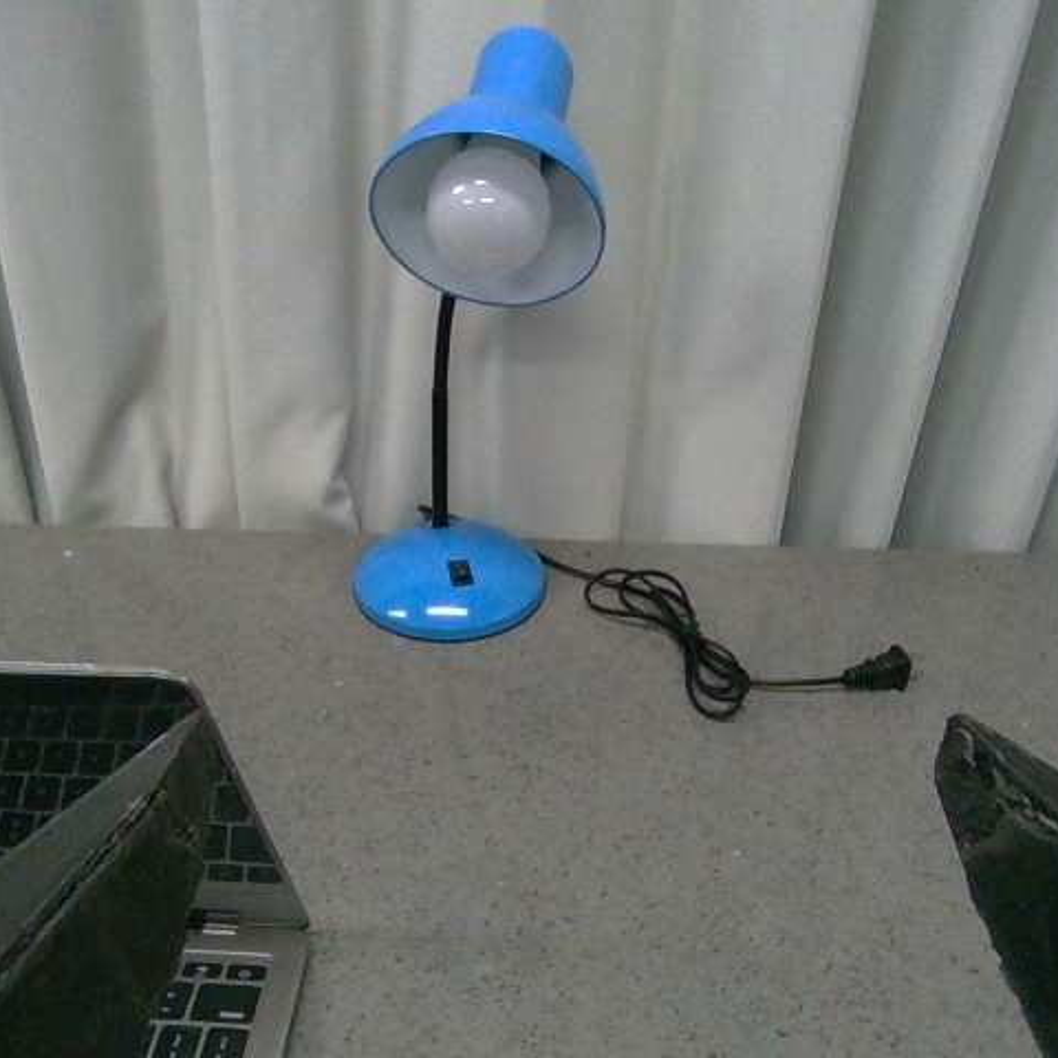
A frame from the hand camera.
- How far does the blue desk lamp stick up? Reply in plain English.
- Its top is 13.7 inches up.
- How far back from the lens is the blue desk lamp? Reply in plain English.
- I'd say 16.1 inches.
